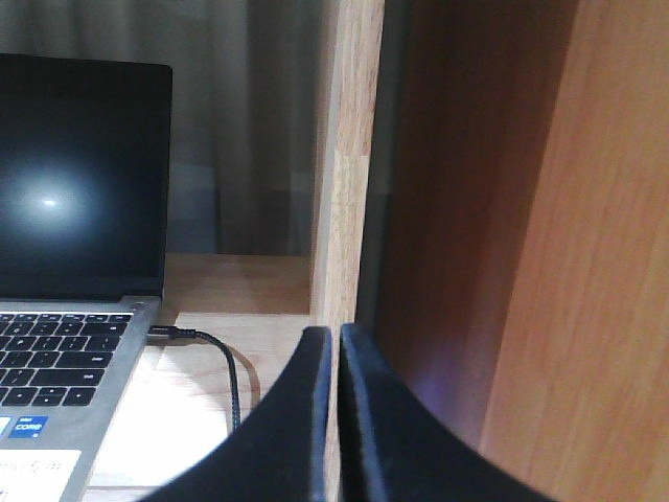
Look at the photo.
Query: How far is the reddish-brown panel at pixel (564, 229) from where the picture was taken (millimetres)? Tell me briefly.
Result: In camera coordinates, the reddish-brown panel at pixel (564, 229) has a depth of 320 millimeters.
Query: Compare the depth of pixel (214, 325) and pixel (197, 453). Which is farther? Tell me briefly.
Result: Seen from the camera, of pixel (214, 325) and pixel (197, 453) the further one is pixel (214, 325).
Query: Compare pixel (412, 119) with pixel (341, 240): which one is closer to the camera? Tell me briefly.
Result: Out of pixel (412, 119) and pixel (341, 240), closest to the camera is pixel (341, 240).
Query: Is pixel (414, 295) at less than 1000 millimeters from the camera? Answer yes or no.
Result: yes
